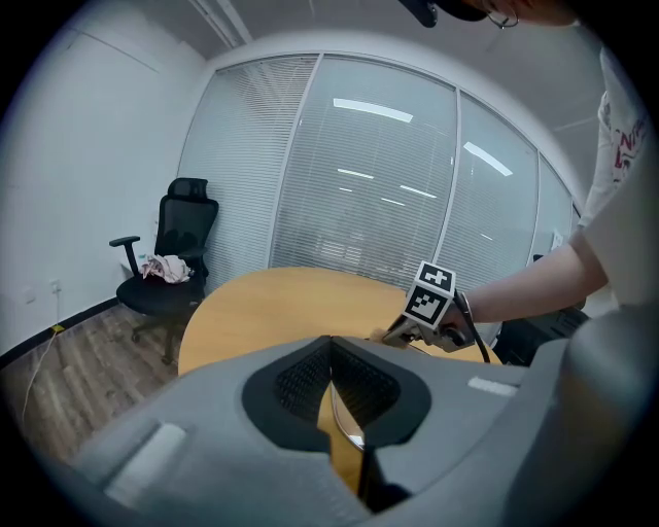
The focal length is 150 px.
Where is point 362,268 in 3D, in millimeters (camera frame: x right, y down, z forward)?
(217, 44, 1006)

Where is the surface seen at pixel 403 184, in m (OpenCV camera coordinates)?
(0.461, -0.485, 0.868)

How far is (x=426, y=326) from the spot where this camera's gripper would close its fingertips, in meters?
0.196

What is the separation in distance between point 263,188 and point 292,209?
0.270 metres

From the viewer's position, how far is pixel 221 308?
0.346 metres

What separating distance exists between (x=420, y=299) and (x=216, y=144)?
161.0 cm

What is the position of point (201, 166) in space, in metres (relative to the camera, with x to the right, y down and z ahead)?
(-1.077, -0.800, 0.955)

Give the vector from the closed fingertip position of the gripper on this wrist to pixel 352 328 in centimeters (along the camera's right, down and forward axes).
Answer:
(5.6, 13.6, 30.3)

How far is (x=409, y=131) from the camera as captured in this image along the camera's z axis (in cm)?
77.9

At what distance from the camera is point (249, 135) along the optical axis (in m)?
0.879

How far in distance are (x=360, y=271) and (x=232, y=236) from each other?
3.224ft

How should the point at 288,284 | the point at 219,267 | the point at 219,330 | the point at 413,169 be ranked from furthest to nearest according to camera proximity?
the point at 219,267 > the point at 413,169 > the point at 288,284 > the point at 219,330

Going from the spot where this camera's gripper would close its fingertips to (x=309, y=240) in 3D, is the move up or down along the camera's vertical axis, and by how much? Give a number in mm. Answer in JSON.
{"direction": "up", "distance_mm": 192}

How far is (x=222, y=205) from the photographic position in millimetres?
1015

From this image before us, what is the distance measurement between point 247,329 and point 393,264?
3.001 ft

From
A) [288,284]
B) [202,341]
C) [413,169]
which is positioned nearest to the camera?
[202,341]

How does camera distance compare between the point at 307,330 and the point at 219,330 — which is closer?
the point at 219,330

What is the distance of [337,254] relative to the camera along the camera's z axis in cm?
100.4

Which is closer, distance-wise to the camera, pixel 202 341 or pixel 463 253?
pixel 202 341

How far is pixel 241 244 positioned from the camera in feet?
3.496

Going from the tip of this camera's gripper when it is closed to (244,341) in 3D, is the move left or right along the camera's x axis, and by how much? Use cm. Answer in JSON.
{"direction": "left", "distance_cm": 18.2}

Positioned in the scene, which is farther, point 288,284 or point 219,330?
point 288,284

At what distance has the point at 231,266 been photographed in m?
1.115

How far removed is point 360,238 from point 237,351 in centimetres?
87.4

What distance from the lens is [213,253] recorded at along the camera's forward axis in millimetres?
1110

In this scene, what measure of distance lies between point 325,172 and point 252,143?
60.5 cm

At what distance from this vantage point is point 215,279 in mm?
1161
